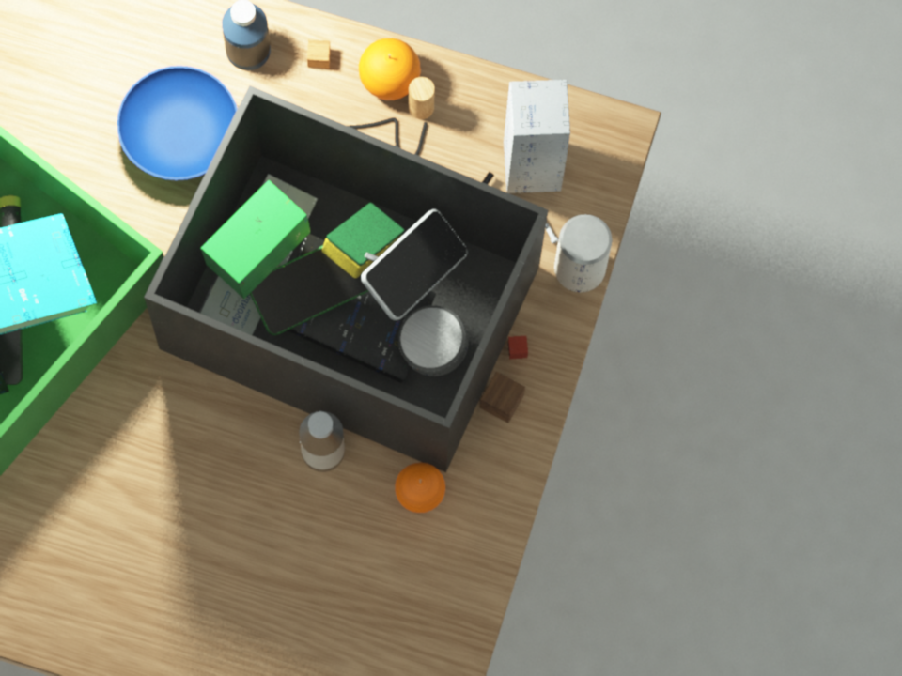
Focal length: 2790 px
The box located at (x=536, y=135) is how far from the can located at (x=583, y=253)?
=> about 16 cm
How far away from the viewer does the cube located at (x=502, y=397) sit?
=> about 351 cm
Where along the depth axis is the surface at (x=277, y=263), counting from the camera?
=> about 345 cm
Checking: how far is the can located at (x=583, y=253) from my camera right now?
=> about 348 cm
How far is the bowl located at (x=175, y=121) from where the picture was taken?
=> about 365 cm
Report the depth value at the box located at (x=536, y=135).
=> about 344 cm
